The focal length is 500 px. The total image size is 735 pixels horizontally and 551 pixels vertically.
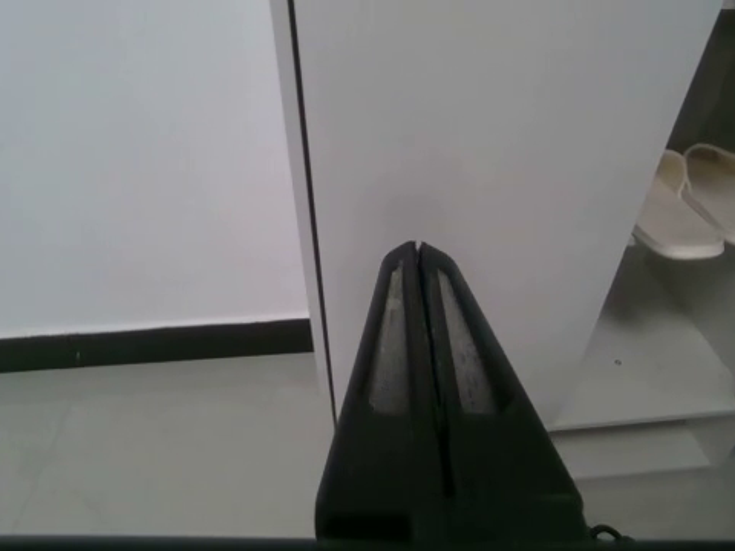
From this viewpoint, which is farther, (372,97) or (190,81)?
(190,81)

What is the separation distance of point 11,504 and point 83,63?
0.618 meters

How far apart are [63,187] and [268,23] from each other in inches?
14.35

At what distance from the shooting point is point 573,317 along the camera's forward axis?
0.490 m

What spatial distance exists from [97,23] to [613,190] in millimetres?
570

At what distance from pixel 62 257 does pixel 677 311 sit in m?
0.947

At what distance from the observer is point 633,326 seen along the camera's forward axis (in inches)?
29.38

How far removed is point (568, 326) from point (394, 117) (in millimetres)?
291

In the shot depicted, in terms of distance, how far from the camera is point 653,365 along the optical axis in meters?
0.694

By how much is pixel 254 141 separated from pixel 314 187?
343mm

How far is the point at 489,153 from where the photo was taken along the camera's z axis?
0.364m

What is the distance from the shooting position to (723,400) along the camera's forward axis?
25.59 inches

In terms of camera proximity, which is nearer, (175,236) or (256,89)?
(256,89)

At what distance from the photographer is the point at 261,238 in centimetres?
76.5

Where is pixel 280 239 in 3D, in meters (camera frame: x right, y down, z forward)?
(-0.131, -0.055, 0.770)

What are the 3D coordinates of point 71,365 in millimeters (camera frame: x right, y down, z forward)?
(-517, 157, 880)

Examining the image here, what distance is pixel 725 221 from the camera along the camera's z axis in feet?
1.688

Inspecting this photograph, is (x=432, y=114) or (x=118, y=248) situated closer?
(x=432, y=114)

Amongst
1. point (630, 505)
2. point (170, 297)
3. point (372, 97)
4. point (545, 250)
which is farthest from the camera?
point (170, 297)

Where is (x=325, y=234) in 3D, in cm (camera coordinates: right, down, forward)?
(-3.2, -3.1, 39.1)

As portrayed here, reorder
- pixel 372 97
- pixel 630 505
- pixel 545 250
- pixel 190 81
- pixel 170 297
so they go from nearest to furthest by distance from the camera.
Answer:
pixel 372 97, pixel 545 250, pixel 190 81, pixel 630 505, pixel 170 297

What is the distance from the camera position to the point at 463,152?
360 millimetres

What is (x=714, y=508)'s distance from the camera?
70.6 cm
